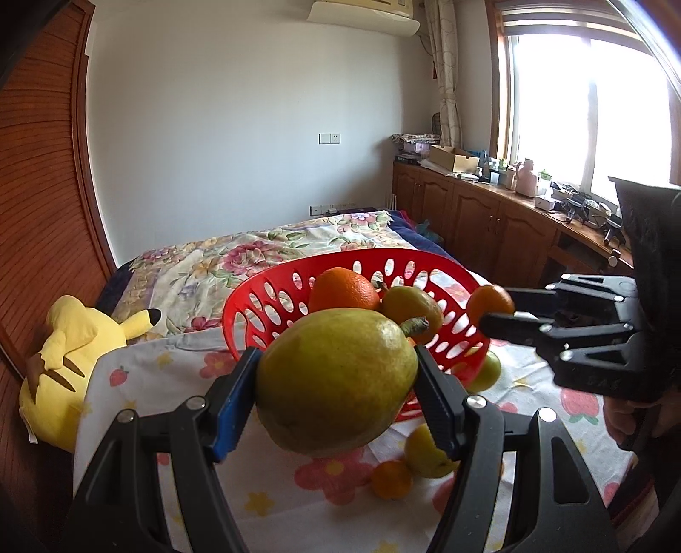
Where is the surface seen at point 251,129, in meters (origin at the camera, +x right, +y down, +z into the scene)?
(-0.627, -1.100, 1.577)

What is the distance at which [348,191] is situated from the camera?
6.928ft

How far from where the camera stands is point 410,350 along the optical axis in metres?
0.10

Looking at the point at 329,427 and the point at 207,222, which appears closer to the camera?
the point at 329,427

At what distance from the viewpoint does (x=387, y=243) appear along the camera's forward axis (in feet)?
3.87

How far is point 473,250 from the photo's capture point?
1.50m

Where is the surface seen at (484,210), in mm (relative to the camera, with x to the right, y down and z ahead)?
(858, -427, 1331)

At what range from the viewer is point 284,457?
0.19 m

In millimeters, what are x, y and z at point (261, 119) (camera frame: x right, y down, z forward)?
(-559, -1175, 1555)

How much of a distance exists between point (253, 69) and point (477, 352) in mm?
2054

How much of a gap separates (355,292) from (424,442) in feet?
0.51

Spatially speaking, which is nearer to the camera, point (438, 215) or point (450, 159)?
point (450, 159)

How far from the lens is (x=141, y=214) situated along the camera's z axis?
1.56 metres

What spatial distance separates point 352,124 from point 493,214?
1270mm

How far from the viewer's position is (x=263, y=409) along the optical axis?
88 mm

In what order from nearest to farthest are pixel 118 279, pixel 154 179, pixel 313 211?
1. pixel 118 279
2. pixel 154 179
3. pixel 313 211

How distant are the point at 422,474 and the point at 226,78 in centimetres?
211.5

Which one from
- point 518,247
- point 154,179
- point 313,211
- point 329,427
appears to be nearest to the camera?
point 329,427

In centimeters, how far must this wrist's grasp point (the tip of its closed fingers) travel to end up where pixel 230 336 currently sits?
9.7

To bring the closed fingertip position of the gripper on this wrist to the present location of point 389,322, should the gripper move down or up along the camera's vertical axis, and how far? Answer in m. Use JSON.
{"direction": "up", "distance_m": 0.019}

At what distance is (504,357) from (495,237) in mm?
1286

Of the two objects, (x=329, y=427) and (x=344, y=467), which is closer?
(x=329, y=427)

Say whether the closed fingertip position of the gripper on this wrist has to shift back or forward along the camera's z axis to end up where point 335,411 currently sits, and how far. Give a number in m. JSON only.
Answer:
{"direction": "back", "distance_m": 0.053}

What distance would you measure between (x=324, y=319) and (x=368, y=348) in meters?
0.02

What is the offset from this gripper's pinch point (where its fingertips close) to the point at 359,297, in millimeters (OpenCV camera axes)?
(21, -20, 129)

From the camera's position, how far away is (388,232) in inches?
50.72

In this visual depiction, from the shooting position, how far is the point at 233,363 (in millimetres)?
284
